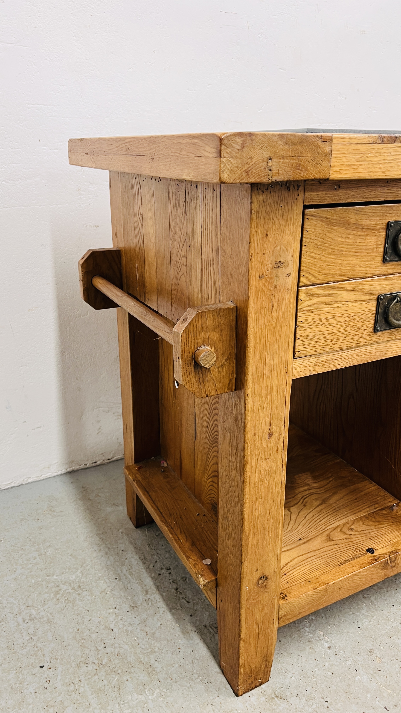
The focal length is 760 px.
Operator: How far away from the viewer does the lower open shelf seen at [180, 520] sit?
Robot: The lower open shelf seen at [180, 520] appears at a camera distance of 145.5 centimetres.
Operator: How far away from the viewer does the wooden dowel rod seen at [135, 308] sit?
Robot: The wooden dowel rod seen at [135, 308] appears at a camera distance of 130.2 centimetres.
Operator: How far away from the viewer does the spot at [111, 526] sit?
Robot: The spot at [111, 526] appears at a camera distance of 172.7 centimetres.
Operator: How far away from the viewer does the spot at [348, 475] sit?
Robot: The spot at [348, 475] appears at a camera distance of 172.5 centimetres.
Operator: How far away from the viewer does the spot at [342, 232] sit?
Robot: The spot at [342, 232] appears at a camera distance of 111.3 centimetres.
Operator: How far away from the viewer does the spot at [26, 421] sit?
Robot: The spot at [26, 421] appears at a camera distance of 189.6 centimetres.
